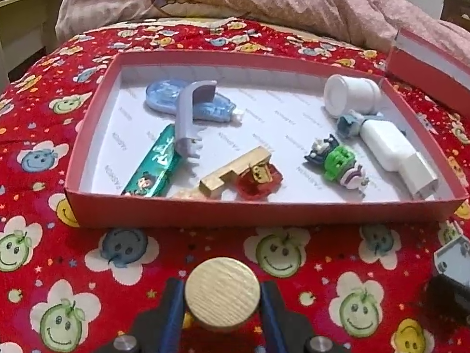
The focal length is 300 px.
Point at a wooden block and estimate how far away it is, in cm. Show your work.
Pixel: (221, 289)
Edge pixels: (195, 319), (248, 267)
Size in the image = sqrt((248 - 195)^2 + (319 - 267)^2) = 74 px
Actual size: about 3.0 cm
Distance from the camera = focal length * actual size / size in the image = 300 * 3.0 / 74 = 12.2 cm
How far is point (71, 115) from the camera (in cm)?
22.0
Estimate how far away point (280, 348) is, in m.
0.079
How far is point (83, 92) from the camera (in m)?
0.248
